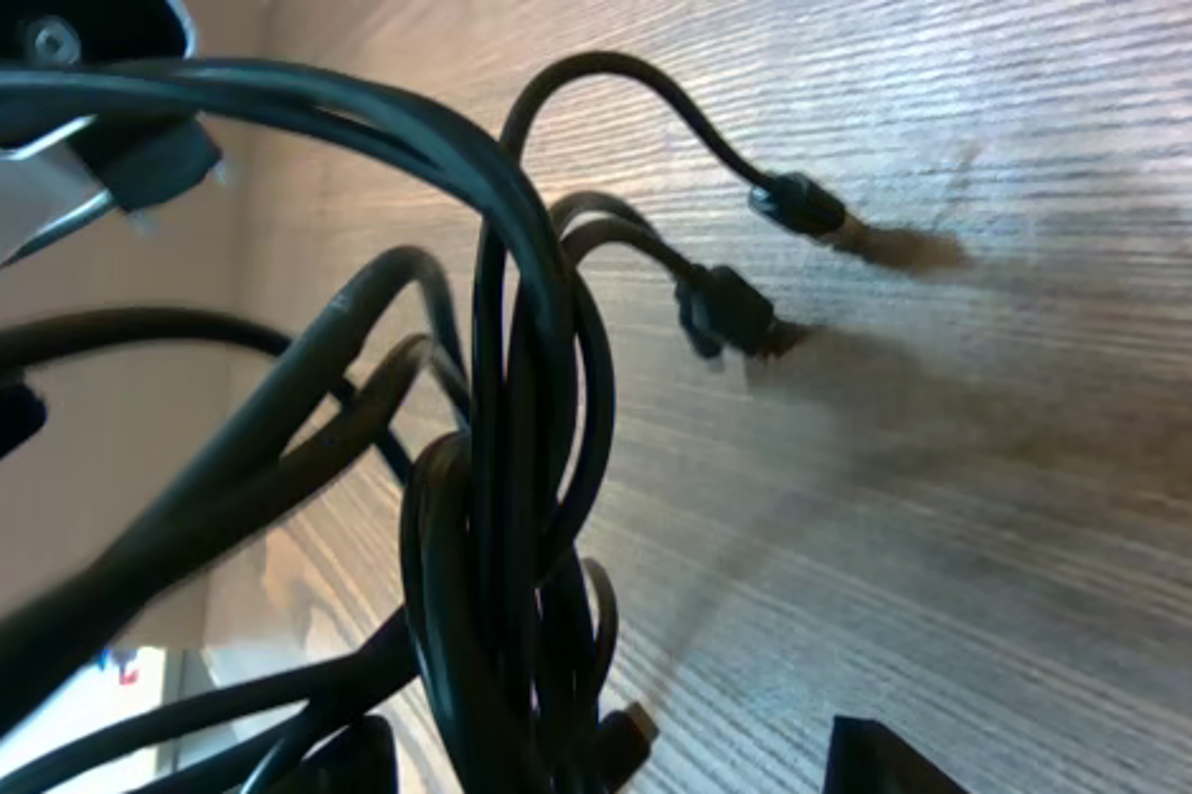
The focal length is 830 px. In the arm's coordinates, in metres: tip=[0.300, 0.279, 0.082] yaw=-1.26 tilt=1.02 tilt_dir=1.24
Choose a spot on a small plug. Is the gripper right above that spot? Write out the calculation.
Small plug: pixel (797, 204)
Where the gripper would land: (1025, 677)
Gap right in the image ~ -0.046 m
Gap up in the image ~ 0.104 m
Image right, in the arm's axes = (cos(yaw), sin(yaw)) = (cos(-1.26), sin(-1.26)) = (0.306, -0.952)
Image up, in the arm's axes = (-sin(yaw), cos(yaw)) = (0.952, 0.306)
Move = gap right * image right + gap up * image up = -0.046 * (0.306, -0.952) + 0.104 * (0.952, 0.306) = (0.085, 0.076) m
New position = tip + move = (0.300, 0.279) + (0.085, 0.076) = (0.385, 0.355) m
Distance to move = sqrt(0.085**2 + 0.076**2) = 0.114 m
Lined up (within 0.02 m)? 0.114 >= 0.02, so no
